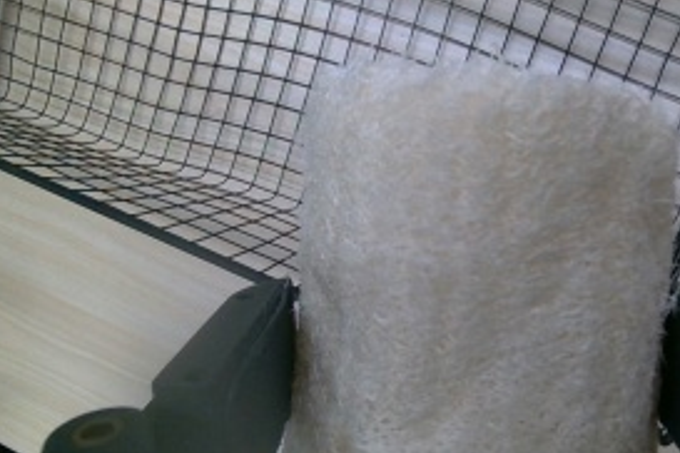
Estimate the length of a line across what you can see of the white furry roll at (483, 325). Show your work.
Real span: about 5.0 cm
Opposite edges: (303, 314), (658, 336)
Span in the image = sqrt((658 - 303)^2 + (336 - 314)^2) = 356 px
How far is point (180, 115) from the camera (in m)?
0.267
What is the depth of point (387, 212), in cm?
6.7
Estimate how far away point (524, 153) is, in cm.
6.4
